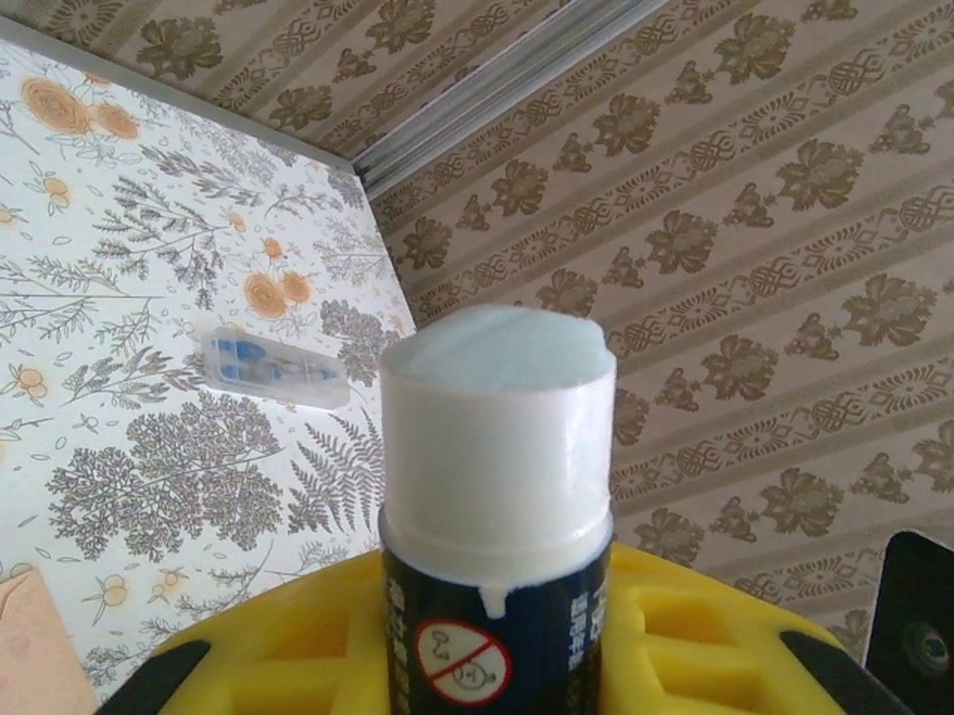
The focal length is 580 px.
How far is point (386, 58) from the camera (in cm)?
58.4
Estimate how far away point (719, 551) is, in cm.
58.8
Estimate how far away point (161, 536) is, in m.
0.33
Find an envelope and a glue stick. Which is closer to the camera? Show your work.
Envelope: at (40, 671), depth ≈ 25.5 cm
Glue stick: at (498, 393), depth ≈ 4.5 cm
Comparison: 4.5 < 25.5
Answer: glue stick
